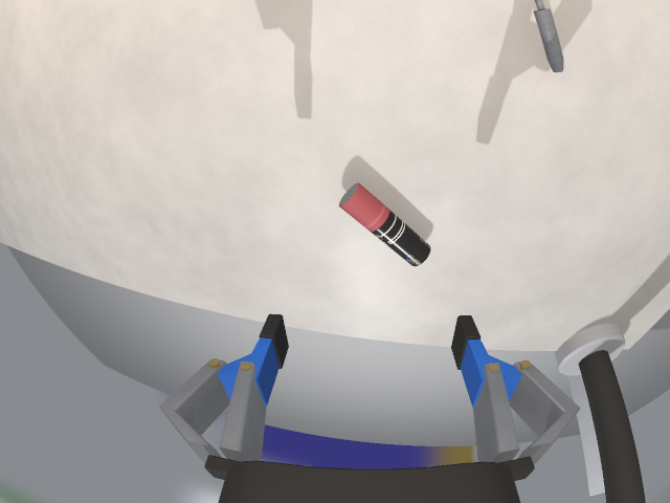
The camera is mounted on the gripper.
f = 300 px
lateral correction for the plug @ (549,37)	right
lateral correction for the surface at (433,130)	right
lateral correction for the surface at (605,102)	right
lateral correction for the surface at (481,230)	right
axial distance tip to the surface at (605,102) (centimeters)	3.3
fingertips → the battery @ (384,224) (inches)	2.6
